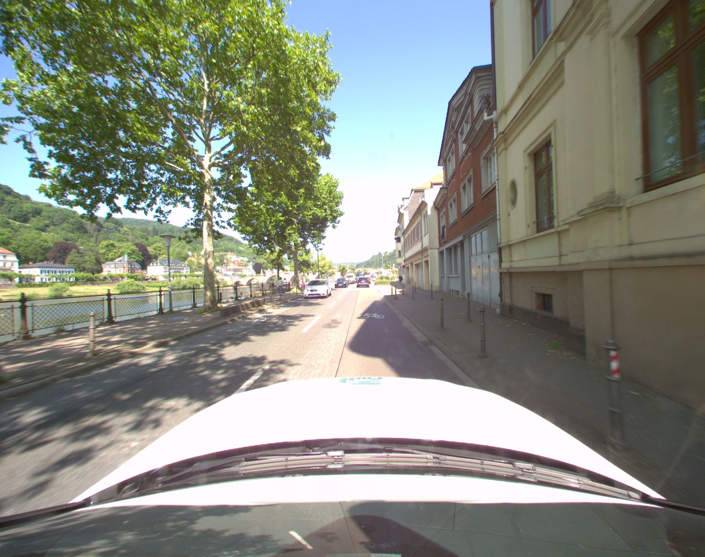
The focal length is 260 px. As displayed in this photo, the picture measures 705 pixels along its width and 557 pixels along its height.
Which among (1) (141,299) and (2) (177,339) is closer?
(2) (177,339)

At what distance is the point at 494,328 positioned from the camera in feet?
21.7

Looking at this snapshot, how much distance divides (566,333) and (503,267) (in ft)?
12.4

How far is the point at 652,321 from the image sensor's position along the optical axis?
3.03 meters

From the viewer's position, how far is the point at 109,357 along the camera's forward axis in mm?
5305

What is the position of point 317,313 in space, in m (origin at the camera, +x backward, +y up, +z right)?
(-10.79, -1.49, -1.62)

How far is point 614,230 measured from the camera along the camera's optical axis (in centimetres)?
371

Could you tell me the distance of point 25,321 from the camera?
7531 millimetres

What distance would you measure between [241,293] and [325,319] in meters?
14.0

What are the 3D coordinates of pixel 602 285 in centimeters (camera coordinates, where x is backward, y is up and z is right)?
(-374, -12, 347)

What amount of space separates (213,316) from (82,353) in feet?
16.5

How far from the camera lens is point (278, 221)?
80.6 ft

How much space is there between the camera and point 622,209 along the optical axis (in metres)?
3.59

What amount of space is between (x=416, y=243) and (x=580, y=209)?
84.3 ft

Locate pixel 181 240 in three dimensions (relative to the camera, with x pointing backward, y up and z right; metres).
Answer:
(-17.05, 2.34, -11.37)

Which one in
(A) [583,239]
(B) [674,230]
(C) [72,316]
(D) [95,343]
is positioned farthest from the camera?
(C) [72,316]

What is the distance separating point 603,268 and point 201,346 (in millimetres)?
7733

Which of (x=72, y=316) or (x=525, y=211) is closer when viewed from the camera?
(x=525, y=211)

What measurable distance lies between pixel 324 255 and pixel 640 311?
6180cm

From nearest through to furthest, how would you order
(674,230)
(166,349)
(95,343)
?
(674,230)
(166,349)
(95,343)

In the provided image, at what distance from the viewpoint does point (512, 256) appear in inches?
320

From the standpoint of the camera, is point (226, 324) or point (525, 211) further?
point (226, 324)

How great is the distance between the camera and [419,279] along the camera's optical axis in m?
30.7
